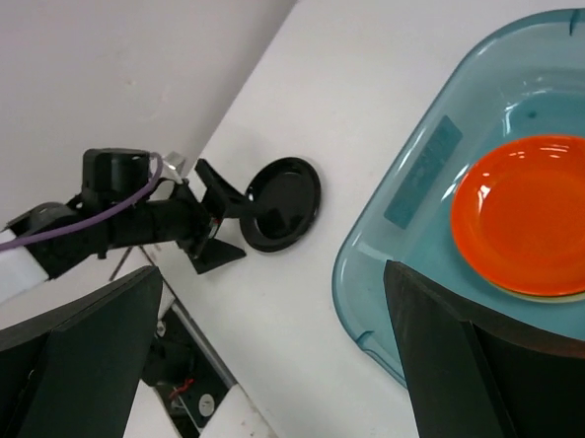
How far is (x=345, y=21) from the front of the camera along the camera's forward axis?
642 millimetres

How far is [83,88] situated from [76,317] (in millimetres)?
655

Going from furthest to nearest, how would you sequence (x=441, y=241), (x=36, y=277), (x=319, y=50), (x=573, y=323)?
1. (x=319, y=50)
2. (x=441, y=241)
3. (x=36, y=277)
4. (x=573, y=323)

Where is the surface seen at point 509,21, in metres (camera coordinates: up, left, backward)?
(0.239, -0.262, -0.471)

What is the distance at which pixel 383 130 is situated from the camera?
528mm

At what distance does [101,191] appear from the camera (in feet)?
1.361

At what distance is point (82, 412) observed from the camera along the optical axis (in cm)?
9.1

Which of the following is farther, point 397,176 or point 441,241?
point 441,241

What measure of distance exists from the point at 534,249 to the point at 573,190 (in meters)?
0.060

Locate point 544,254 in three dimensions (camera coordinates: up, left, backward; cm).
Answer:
(-3.0, -21.7, -33.6)

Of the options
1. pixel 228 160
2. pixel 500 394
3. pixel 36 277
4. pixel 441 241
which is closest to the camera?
pixel 500 394

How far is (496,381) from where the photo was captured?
71 millimetres

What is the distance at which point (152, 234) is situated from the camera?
0.458 metres

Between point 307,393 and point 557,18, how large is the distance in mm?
467

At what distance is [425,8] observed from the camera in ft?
1.814

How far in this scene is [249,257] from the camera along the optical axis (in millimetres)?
598

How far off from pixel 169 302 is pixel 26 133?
355 millimetres

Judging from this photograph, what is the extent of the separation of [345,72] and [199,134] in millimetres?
333

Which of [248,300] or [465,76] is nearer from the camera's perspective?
[465,76]

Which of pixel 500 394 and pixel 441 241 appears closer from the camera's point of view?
pixel 500 394

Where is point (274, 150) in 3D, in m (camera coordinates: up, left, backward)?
(0.112, 0.029, -0.641)

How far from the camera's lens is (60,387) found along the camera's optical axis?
82 millimetres

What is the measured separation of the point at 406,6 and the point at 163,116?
0.457 meters
